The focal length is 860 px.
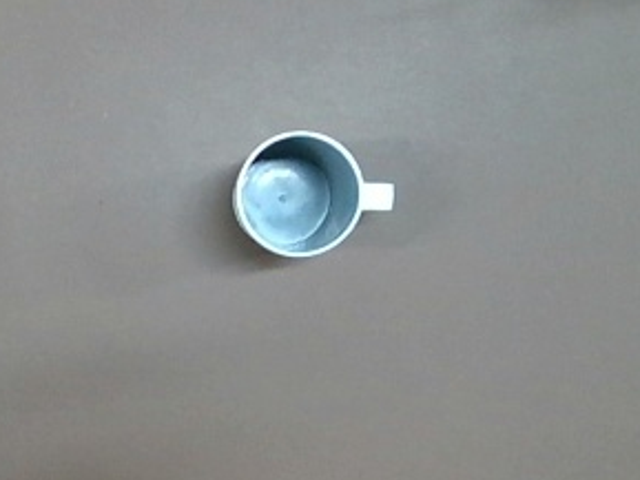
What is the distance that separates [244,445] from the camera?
673 millimetres

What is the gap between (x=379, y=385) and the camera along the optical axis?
68.9 cm

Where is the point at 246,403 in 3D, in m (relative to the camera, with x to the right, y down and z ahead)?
(-0.058, 0.130, 0.672)

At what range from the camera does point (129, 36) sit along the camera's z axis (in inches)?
25.47

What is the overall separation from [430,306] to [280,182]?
153 millimetres

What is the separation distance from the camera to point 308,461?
2.238 feet

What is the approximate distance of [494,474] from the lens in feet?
2.318

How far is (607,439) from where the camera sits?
0.719 metres

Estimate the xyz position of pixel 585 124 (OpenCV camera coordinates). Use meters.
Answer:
(0.196, -0.083, 0.705)

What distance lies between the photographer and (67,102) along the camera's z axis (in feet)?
2.104

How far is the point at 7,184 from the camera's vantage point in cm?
63.6

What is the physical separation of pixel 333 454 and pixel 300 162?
9.13 inches

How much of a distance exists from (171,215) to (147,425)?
0.167 m

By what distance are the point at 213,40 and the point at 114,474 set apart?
34.4 centimetres

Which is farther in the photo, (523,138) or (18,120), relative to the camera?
(523,138)

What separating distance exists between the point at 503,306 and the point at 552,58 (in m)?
0.188

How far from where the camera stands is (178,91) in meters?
0.655

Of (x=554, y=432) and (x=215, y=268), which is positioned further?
(x=554, y=432)

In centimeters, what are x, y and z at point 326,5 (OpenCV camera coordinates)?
(0.2, -17.1, 67.0)

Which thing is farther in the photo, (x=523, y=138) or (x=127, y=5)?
(x=523, y=138)

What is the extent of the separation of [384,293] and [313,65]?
0.593 ft
